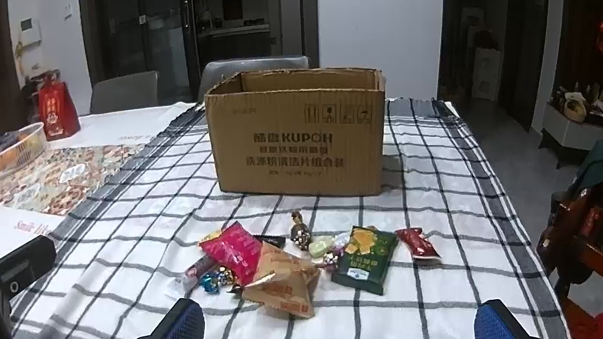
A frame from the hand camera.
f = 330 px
Does the green packet at 366,258 surpass 30 mm in width? Answer in JSON. Answer: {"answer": true}
Which is at less depth: the green packet at 366,258 or the cardboard box at 285,131? Answer in JSON. Answer: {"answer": "green packet"}
